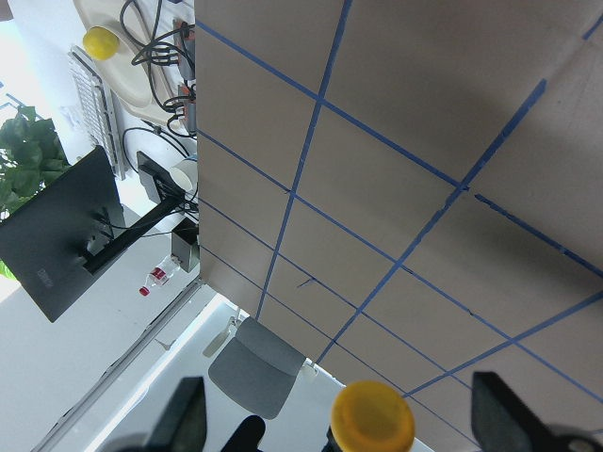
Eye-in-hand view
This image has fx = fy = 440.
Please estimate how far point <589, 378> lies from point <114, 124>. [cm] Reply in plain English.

Point <589, 378> and point <114, 124> sit about 123.1 cm from each other.

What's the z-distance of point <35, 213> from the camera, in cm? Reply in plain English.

Measured from the camera, point <35, 213> is 94.5 cm away.

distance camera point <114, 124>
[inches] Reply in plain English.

The range from the camera to point <114, 124> is 47.3 in.

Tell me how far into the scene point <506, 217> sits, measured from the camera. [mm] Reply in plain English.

The estimated depth of point <506, 217> from the camera is 606 mm.

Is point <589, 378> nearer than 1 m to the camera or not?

Yes

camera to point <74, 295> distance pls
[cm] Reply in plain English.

Point <74, 295> lies at roughly 125.5 cm from the camera.

